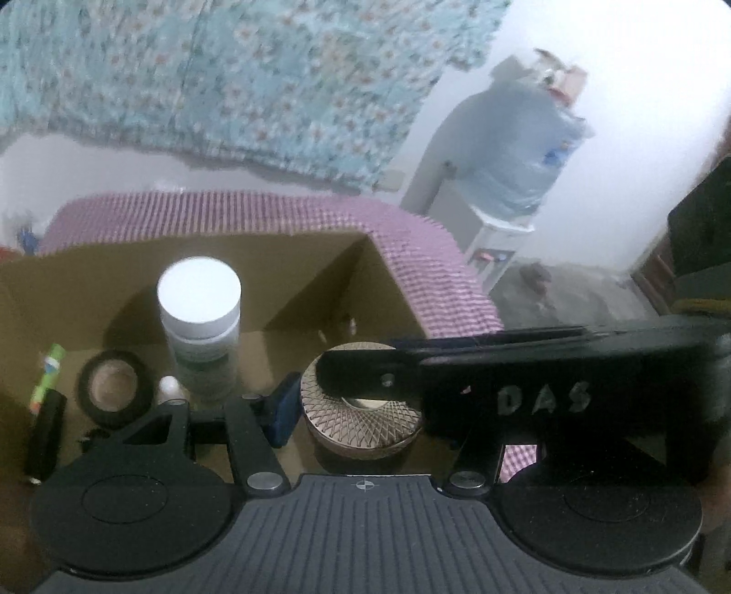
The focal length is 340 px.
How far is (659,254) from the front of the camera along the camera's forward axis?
1.800 metres

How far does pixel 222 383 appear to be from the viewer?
21.7cm

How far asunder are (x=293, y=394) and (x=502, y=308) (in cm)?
119.6

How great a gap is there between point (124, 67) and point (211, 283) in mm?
714

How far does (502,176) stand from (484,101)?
0.232 metres

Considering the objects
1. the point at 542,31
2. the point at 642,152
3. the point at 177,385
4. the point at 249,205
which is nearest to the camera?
the point at 177,385

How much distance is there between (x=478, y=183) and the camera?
0.905 meters

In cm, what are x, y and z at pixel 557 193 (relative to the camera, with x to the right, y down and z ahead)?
(76.7, -43.2, 118.4)

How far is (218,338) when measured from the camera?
179 mm

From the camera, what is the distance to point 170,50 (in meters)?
0.484

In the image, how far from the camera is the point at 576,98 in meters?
0.707

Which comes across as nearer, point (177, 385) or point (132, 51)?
point (177, 385)

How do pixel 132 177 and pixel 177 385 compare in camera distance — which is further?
pixel 132 177

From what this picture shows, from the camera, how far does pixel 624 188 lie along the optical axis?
1.272 m

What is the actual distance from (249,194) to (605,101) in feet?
4.138

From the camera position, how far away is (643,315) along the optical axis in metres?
1.697

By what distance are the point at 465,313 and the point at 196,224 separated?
32.8 cm

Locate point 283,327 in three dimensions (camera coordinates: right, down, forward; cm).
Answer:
(-7.3, 2.4, 29.7)

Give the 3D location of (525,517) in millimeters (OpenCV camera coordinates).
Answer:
(28, 38, 47)

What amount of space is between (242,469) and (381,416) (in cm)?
5.8

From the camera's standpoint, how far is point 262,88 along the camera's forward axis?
63.7 centimetres

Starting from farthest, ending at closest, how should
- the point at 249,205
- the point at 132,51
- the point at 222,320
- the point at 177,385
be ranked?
the point at 132,51 → the point at 249,205 → the point at 222,320 → the point at 177,385

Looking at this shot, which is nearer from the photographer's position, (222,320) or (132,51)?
(222,320)
